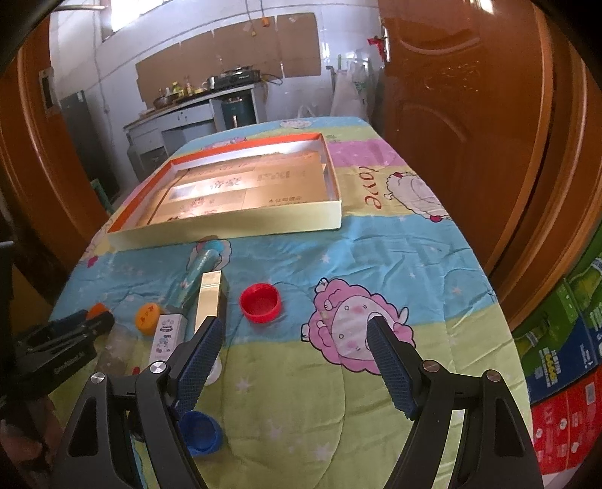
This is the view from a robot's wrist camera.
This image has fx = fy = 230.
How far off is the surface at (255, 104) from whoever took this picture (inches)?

54.5 inches

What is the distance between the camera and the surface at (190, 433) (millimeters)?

104 millimeters

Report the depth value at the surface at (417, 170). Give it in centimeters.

73.0 centimeters

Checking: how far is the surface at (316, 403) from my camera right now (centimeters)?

12.1 centimeters

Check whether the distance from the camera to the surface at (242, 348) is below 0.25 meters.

Yep

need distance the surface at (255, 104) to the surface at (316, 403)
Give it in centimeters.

176.4 centimeters

